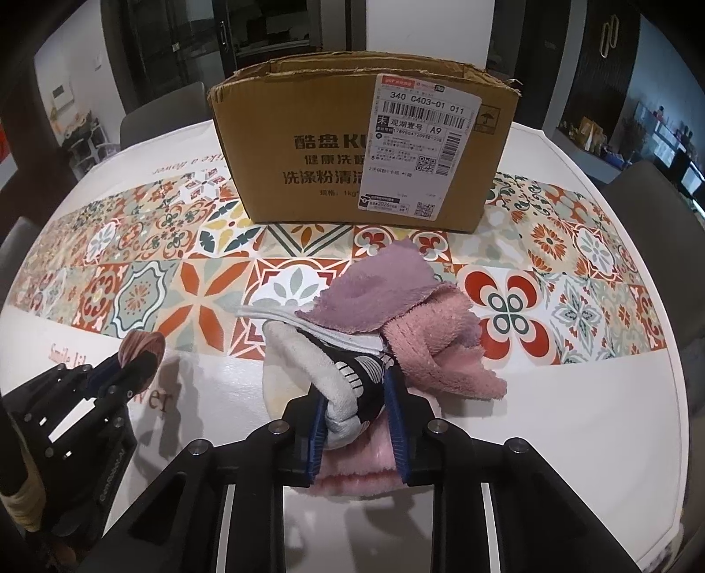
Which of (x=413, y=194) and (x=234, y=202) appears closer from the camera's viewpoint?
(x=413, y=194)

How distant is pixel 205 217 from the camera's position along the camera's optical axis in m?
0.278

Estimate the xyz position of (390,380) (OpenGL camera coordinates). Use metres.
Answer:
(0.013, -0.030, -0.103)

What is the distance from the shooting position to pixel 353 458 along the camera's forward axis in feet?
0.357

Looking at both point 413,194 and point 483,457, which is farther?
point 413,194

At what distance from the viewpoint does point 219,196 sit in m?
0.297

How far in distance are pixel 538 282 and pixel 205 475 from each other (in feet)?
0.927

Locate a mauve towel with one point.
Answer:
(378, 286)

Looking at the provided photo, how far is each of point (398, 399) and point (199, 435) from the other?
15.6 centimetres

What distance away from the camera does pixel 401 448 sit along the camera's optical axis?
7.2 cm

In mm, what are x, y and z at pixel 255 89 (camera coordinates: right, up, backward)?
(-71, 151, -137)

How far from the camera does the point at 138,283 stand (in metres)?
0.229

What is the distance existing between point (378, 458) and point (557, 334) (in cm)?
19.2

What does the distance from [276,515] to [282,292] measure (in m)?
0.186

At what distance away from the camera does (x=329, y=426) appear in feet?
0.311

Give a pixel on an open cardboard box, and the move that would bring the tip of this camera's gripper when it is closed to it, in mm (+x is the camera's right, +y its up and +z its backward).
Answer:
(361, 146), offset (3, 155, -51)

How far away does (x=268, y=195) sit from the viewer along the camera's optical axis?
22.6cm

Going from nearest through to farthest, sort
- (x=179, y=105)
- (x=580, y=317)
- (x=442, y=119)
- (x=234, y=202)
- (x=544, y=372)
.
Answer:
(x=442, y=119)
(x=544, y=372)
(x=580, y=317)
(x=234, y=202)
(x=179, y=105)

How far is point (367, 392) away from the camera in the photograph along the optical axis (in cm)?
10.2
